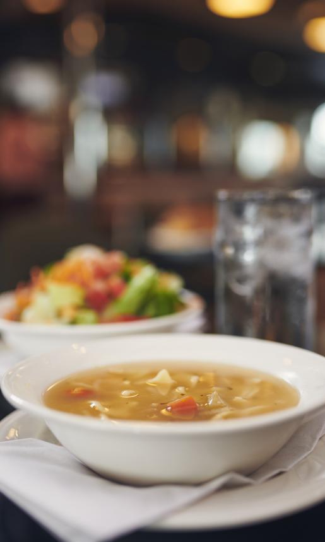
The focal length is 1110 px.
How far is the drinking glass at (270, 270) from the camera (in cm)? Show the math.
Edge pixels: (265, 191), (265, 339)
Real size ≈ 11.0 cm
Apparent size = 339 - 191 = 148 px
Distance = focal length * real size / apparent size = 1110 * 11.0 / 148 = 82.5 cm
